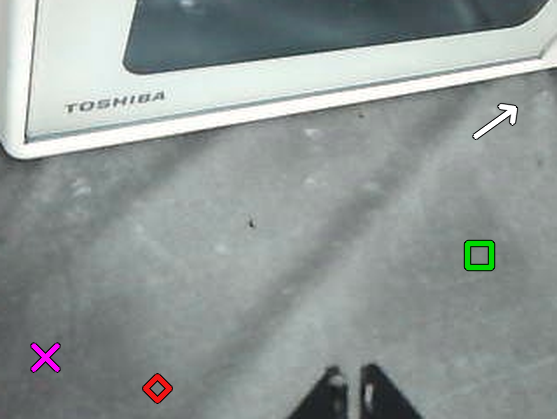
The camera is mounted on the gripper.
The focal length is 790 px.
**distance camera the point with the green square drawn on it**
41.4 cm, roughly.

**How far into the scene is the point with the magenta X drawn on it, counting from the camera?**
I'd estimate 32.3 cm.

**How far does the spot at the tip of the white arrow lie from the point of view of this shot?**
Maybe 48.1 cm.

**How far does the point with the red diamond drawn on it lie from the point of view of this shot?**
Close to 33.0 cm.

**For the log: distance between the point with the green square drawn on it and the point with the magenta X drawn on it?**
About 21.9 cm apart.

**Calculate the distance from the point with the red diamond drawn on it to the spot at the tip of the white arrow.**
They're about 28.1 cm apart.

